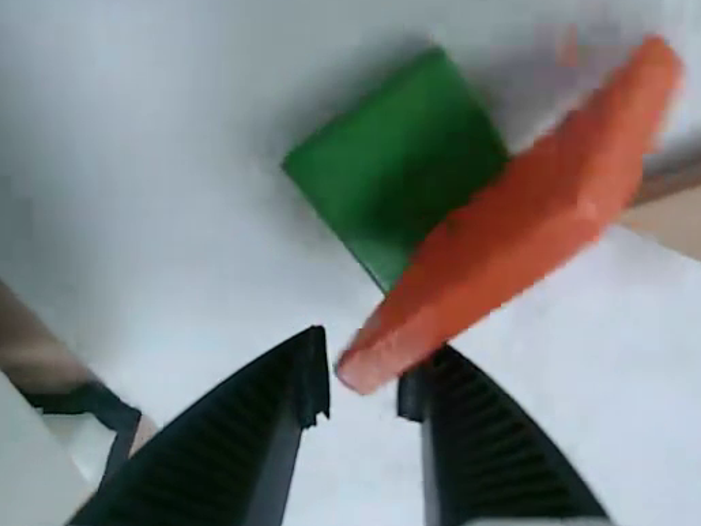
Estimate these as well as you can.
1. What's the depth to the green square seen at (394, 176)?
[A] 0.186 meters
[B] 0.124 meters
B
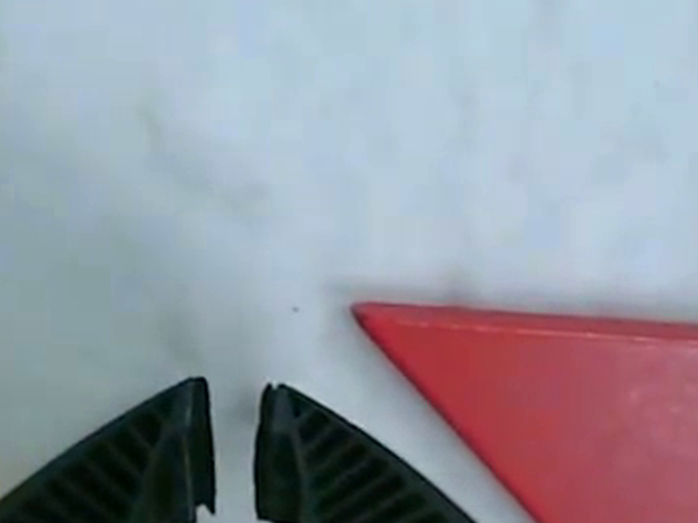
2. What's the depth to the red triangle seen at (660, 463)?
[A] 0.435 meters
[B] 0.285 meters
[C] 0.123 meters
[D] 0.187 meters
C
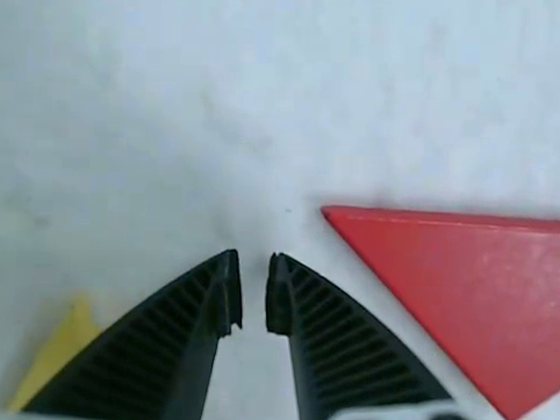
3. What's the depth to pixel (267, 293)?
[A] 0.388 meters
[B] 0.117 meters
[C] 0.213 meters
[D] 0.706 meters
B
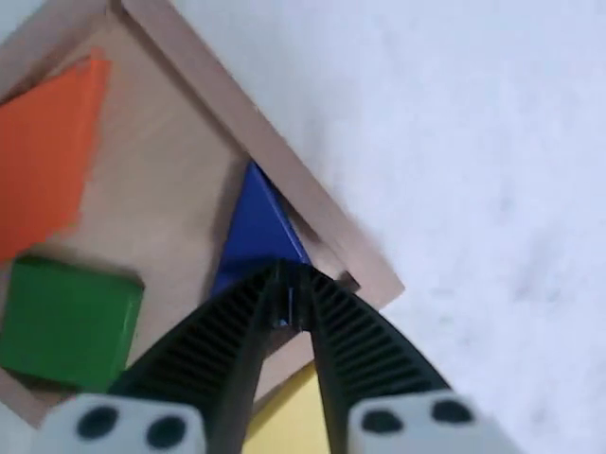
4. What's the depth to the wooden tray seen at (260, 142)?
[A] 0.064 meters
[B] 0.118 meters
B
